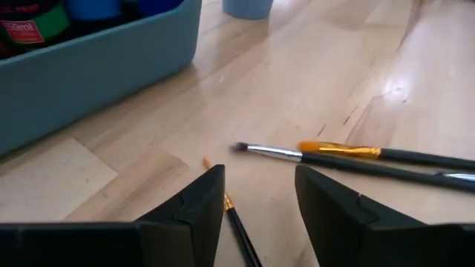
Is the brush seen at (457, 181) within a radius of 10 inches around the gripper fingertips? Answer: yep
